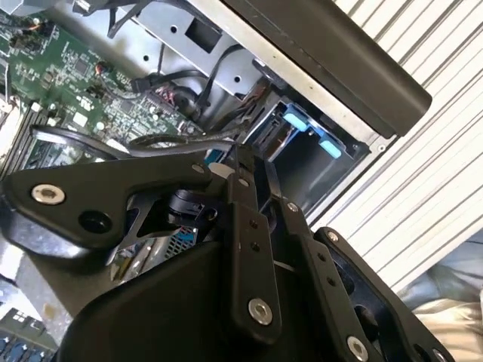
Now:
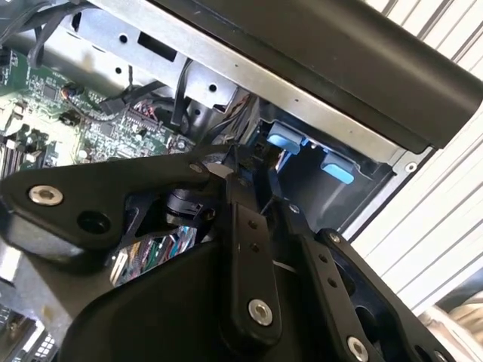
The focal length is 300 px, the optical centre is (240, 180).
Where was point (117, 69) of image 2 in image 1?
[145, 57]
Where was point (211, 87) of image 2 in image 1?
[236, 78]
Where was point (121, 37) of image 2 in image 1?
[172, 28]
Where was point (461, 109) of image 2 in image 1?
[416, 110]
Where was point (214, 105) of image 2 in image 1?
[235, 94]
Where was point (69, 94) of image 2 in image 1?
[101, 70]
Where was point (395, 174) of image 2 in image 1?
[370, 152]
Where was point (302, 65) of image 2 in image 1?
[318, 64]
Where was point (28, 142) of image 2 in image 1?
[50, 108]
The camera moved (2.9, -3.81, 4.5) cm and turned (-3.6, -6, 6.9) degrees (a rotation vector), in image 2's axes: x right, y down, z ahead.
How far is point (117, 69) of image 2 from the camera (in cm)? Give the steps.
In image 1: (145, 57)
Lens distortion: small
Corrected for the turn = (145, 57) rotated by (3.6, 6, -6.9) degrees = (161, 49)
Parallax in x = 161 - 117 = 44 px
Pixels from centre = 161 - 240 = -79 px
Depth = (focal length × move right - pixels from centre × move ahead) / parallax = (300 × 2.9 - (-79) × 4.5) / 44 = (870 - (-355.5)) / 44 = 1225.5 / 44 = 27.9 cm
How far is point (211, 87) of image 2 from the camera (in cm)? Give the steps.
In image 1: (236, 78)
Lens distortion: small
Corrected for the turn = (236, 78) rotated by (3.6, 6, -6.9) degrees = (254, 56)
Parallax in x = 254 - 211 = 43 px
Pixels from centre = 254 - 240 = 14 px
Depth = (focal length × move right - pixels from centre × move ahead) / parallax = (300 × 2.9 - 14 × 4.5) / 43 = (870 - 63) / 43 = 807 / 43 = 18.8 cm
